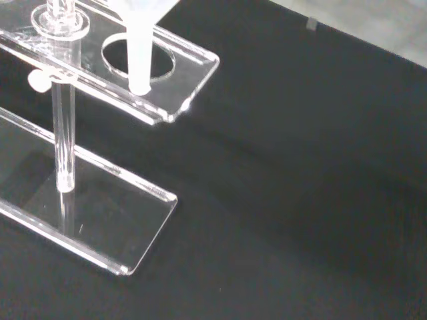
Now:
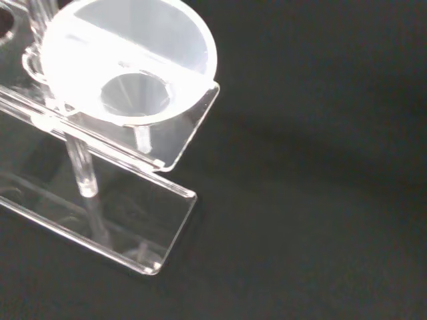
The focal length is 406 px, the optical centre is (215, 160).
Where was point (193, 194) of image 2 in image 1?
[174, 197]
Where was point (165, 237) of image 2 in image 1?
[142, 237]
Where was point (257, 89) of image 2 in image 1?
[238, 111]
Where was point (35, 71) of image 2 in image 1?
[40, 25]
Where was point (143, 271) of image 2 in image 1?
[117, 270]
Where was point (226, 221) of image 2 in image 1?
[206, 227]
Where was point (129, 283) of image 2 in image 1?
[102, 281]
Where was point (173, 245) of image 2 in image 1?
[150, 246]
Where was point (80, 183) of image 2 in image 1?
[58, 172]
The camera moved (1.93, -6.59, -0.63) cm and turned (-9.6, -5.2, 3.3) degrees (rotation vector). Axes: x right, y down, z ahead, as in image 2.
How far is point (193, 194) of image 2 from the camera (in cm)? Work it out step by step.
Same point in image 1: (174, 197)
Lens distortion: small
Corrected for the turn = (174, 197) rotated by (9.6, 5.2, -3.3) degrees = (211, 130)
Parallax in y = 130 − 194 = -64 px
Pixels from centre = 130 − 160 = -30 px
Depth = (focal length × move down − pixels from centre × move ahead) / parallax = (406 × (-6.59) − (-30) × (-0.63)) / (-64) = (-2675.54 − 18.9) / (-64) = -2694.44 / (-64) = 42.1 cm
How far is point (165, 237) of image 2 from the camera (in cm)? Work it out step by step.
Same point in image 1: (142, 237)
Lens distortion: small
Corrected for the turn = (142, 237) rotated by (9.6, 5.2, -3.3) degrees = (183, 170)
Parallax in y = 170 − 237 = -67 px
Pixels from centre = 170 − 160 = 10 px
Depth = (focal length × move down − pixels from centre × move ahead) / parallax = (406 × (-6.59) − 10 × (-0.63)) / (-67) = (-2675.54 − (-6.3)) / (-67) = -2669.24 / (-67) = 39.8 cm
